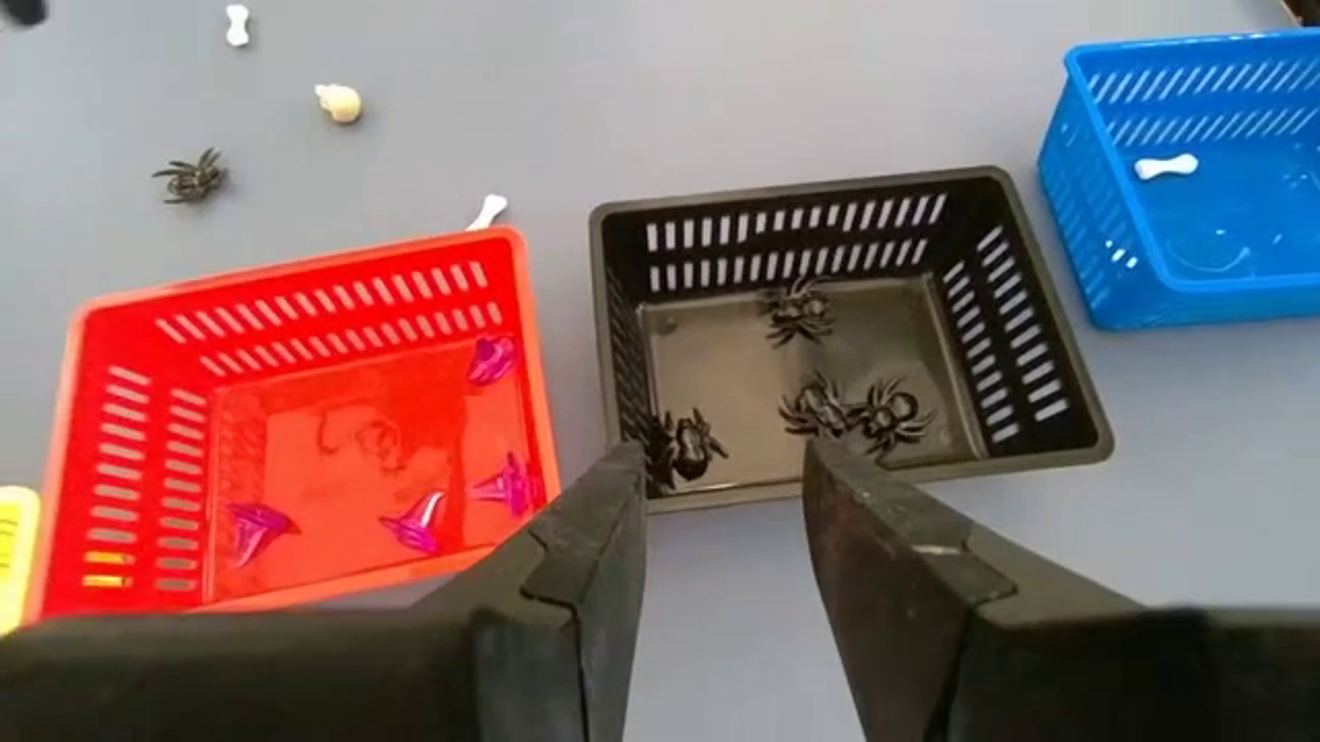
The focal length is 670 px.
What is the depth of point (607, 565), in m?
0.072
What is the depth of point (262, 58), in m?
0.345
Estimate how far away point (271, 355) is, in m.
0.262
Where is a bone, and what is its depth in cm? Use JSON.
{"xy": [1180, 165], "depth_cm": 29.9}
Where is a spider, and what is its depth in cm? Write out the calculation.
Position in the image: (194, 178)
Edge pixels: (168, 187), (223, 167)
Size in pixels = √((223 − 168)² + (187 − 167)²) = 59 px
Physical size ≈ 2.6 cm
Depth = focal length × physical size / size in pixels = 670 × 2.6 / 59 = 29.5 cm
